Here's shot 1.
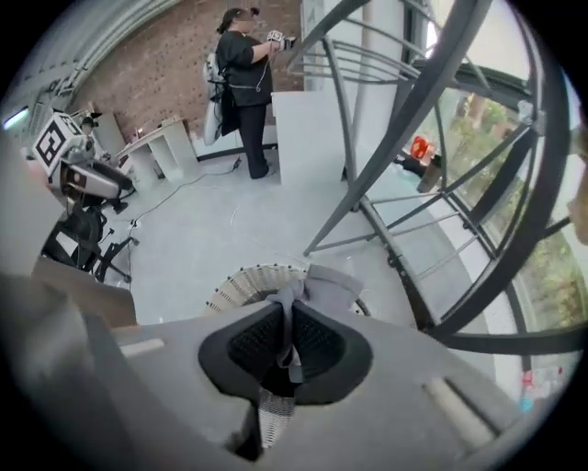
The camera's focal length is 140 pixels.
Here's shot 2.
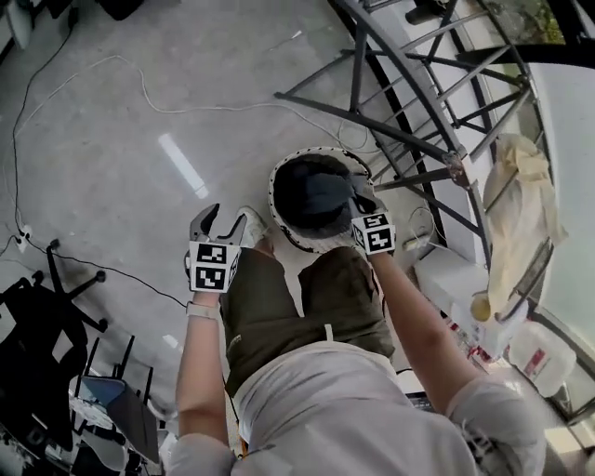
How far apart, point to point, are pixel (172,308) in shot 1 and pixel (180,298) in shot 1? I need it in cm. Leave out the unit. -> 8.0
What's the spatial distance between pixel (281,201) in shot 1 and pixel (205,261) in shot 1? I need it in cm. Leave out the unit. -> 71.2
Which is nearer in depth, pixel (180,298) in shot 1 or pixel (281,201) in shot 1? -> pixel (180,298) in shot 1
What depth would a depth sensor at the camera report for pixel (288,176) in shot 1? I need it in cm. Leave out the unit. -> 119.6
